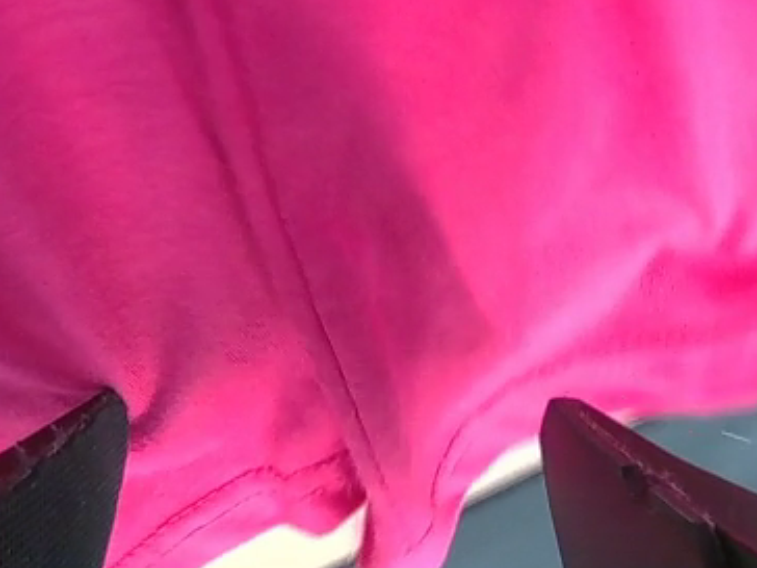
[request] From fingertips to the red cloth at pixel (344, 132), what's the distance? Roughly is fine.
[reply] Roughly 0.05 m
